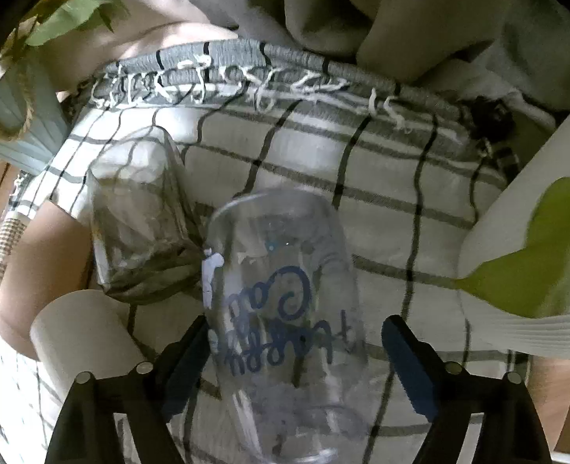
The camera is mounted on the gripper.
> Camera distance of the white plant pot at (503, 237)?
about 9.5 centimetres
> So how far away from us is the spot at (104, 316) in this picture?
about 10.3 centimetres
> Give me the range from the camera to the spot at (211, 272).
about 8.8 centimetres
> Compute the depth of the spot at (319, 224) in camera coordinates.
about 9.1 centimetres
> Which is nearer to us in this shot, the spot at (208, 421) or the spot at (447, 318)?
the spot at (208, 421)
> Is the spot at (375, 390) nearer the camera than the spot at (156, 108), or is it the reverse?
the spot at (375, 390)
